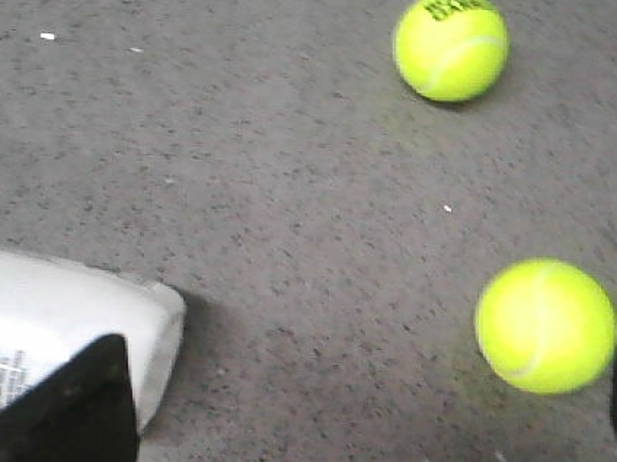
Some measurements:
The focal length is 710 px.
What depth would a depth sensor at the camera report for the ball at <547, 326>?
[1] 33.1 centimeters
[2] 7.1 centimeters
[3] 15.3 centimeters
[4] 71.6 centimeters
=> [1]
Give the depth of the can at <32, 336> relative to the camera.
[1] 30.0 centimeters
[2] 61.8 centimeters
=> [1]
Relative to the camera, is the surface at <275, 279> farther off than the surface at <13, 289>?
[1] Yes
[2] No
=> [1]
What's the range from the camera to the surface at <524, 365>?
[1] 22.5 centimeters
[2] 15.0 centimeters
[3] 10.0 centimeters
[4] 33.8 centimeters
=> [4]
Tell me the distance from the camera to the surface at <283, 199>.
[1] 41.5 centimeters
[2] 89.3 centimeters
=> [1]
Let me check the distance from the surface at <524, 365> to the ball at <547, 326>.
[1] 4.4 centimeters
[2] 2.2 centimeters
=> [2]
